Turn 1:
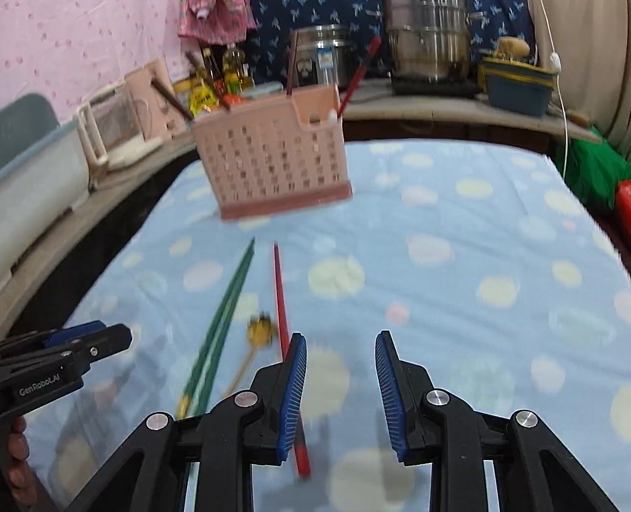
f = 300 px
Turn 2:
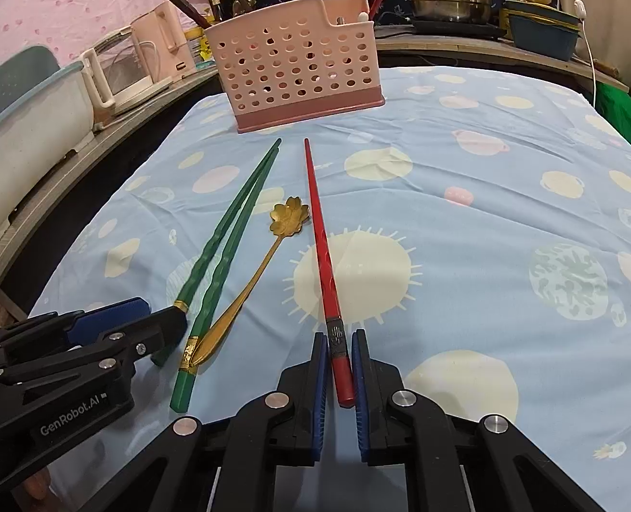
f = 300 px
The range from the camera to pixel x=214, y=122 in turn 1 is 31.7cm.
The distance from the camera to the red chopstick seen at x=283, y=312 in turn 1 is 25.3cm.
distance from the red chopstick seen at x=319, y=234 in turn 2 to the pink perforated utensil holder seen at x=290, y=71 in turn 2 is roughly 22.7cm
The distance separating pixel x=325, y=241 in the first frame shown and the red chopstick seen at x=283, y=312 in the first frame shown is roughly 9.9cm.
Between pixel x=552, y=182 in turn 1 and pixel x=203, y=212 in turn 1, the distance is 55.7cm.
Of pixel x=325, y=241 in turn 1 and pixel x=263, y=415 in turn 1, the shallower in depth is pixel x=263, y=415 in turn 1.
